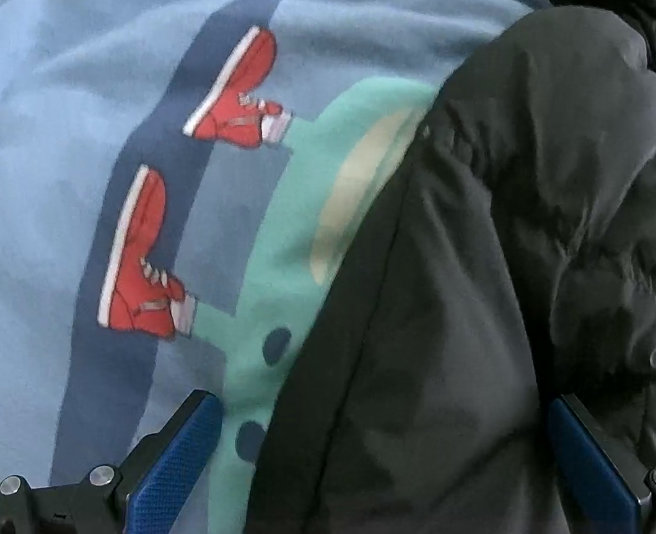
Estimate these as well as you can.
Check if the spot at <476, 206> is closer to camera than the spot at <434, 521>. True or false?
False.
Does the spot at <104, 502> lie beyond 3.7 inches of the camera? True or false?
False.
Say how far the spot at <170, 488> is from the spot at <476, 206>. A rough figure will do.
Approx. 4 inches.
Compute the depth of the spot at <170, 488> in camera coordinates. A rough figure will do.
Approx. 3 inches.
How far away from the viewer does the spot at <427, 443> sit? A rough figure will do.
Approx. 3 inches.
